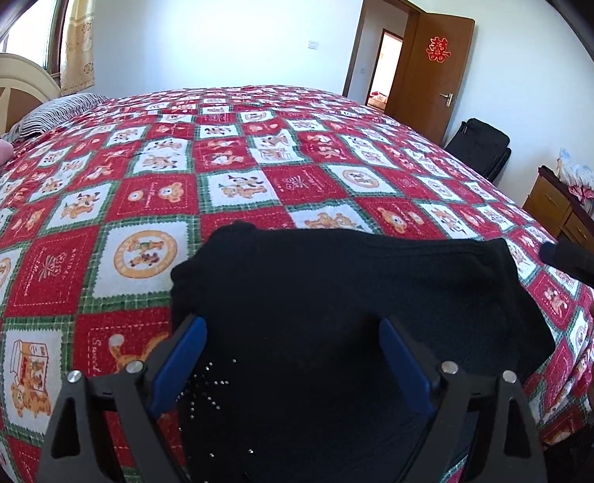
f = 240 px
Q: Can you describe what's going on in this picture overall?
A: A gripper with two dark jaws reaches toward a black piece of fabric with small shiny dots, lying on a bed. The bed has a red, white and green patchwork-style cover with teddy bear pictures. Behind it are pale walls and an open brown door.
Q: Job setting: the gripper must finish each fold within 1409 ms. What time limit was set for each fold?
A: Each fold must be finished within 1409 ms.
Q: Taking depth into account, what's the distance between the point at [453, 128] and the point at [337, 298] in centimeters?
A: 272.3 cm
Q: How far away from the viewer does the point at [453, 128] sit in centimeters?
A: 192.2 cm
Q: what is distance of the point at [337, 298] to the camera
(in centimeters)
A: 13.1 cm
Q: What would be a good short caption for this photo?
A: A gripper reaches for a dark garment on a colourful patchwork-patterned bed.
Q: From this vantage point, how far off is the point at [125, 257] in centimeters?
A: 14.7 cm
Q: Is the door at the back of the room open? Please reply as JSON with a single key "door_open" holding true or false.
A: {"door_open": true}
